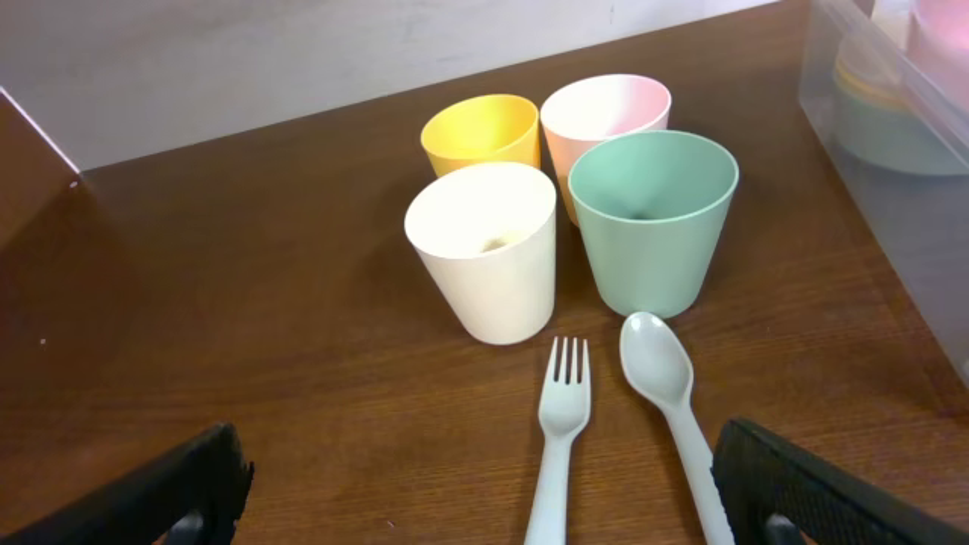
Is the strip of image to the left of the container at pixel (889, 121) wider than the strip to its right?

yes

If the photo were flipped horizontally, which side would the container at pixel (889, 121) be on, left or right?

left

